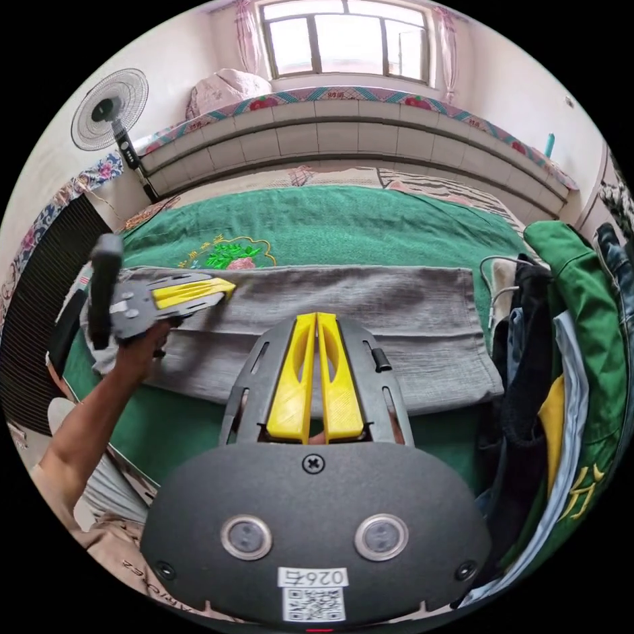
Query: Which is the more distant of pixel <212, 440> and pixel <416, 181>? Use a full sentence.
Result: When pixel <212, 440> and pixel <416, 181> are compared by camera distance, the farther is pixel <416, 181>.
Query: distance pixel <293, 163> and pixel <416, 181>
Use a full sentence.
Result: Pixel <293, 163> and pixel <416, 181> sit about 97.8 centimeters from each other.
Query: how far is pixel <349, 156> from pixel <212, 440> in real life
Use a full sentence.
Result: The Euclidean distance from pixel <212, 440> to pixel <349, 156> measures 169.9 centimeters.
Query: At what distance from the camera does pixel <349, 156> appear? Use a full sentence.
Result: From the viewpoint of this photo, pixel <349, 156> is 111.3 centimeters away.
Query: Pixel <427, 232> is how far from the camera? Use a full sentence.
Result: In camera coordinates, pixel <427, 232> has a depth of 46.6 centimeters.
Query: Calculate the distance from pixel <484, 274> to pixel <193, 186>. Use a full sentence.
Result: A string stretched from pixel <484, 274> to pixel <193, 186> would measure 199.6 centimeters.
